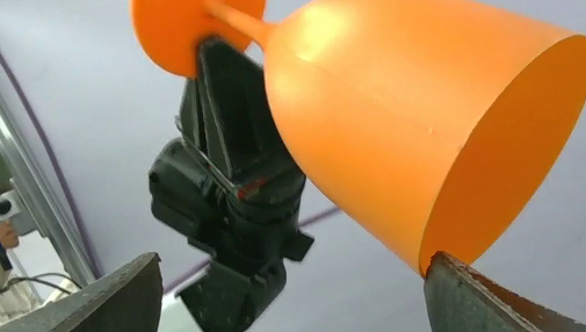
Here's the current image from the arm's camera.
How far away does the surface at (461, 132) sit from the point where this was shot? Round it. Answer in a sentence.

The camera is separated from the surface at (461, 132) by 0.13 metres.

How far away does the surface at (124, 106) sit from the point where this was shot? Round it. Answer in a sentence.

The camera is separated from the surface at (124, 106) by 0.76 metres.

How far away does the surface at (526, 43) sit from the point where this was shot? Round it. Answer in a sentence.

The camera is separated from the surface at (526, 43) by 0.14 metres.

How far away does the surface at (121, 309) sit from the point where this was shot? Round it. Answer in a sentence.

The camera is separated from the surface at (121, 309) by 0.11 metres.

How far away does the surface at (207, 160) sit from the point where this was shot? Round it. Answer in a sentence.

The camera is separated from the surface at (207, 160) by 0.31 metres.

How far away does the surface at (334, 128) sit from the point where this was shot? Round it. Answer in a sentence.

The camera is separated from the surface at (334, 128) by 0.16 metres.

